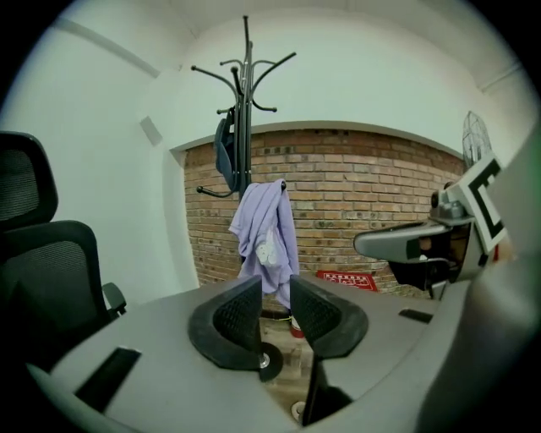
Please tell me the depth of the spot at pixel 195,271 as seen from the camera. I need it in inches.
41.2

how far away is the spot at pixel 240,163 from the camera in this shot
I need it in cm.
36.8

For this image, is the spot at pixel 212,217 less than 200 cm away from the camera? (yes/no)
yes

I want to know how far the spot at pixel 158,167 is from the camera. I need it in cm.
72.9

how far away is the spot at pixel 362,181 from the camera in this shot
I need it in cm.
66.2

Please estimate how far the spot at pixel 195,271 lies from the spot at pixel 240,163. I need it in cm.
115.0

